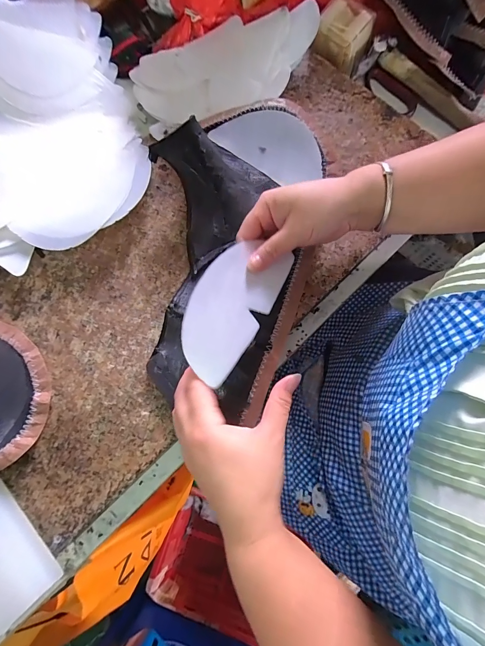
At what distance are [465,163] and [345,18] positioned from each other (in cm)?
28.2

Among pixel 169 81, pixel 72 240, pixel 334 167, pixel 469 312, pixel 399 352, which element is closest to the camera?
pixel 469 312

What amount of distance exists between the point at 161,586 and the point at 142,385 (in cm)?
88.8

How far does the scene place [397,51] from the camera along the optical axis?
41.2cm

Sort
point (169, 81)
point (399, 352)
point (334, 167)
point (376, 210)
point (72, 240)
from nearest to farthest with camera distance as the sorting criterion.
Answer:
1. point (399, 352)
2. point (376, 210)
3. point (72, 240)
4. point (334, 167)
5. point (169, 81)

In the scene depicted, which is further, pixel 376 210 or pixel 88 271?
pixel 88 271

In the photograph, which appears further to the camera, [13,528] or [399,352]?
[13,528]

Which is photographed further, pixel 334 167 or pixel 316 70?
pixel 316 70

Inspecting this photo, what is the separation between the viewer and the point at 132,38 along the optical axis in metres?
0.442

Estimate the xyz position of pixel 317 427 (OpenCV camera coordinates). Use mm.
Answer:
(95, 134, 403)

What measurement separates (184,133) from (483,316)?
0.289 m

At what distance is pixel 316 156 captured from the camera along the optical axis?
0.368 m

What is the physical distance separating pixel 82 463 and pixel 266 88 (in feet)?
1.556

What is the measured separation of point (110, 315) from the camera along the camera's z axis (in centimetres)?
34.2

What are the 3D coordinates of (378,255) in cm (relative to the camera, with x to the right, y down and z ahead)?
(16.2, -8.1, 37.5)

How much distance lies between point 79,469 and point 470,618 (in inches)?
12.11

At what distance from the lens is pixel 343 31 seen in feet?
1.282

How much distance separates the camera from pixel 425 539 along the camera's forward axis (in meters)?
0.167

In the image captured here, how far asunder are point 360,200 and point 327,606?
308 millimetres

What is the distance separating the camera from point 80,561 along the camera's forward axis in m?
0.314

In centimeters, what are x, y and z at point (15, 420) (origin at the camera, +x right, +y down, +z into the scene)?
(-22.5, 9.6, 31.3)

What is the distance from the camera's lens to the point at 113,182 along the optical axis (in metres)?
0.361

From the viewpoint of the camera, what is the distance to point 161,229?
36.3cm
